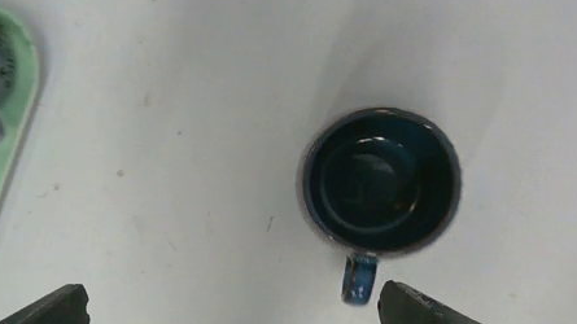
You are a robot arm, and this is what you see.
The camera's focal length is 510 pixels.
Query: If the grey-blue mug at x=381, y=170 were pushed directly toward the centre of the photo, which way would it move in the image, right or left?
1) left
2) right
Result: 1
Query: If this photo were printed on thin paper and viewed from the back against a light, which side would the grey-blue mug be on, left or right?
1) left
2) right
Result: 1
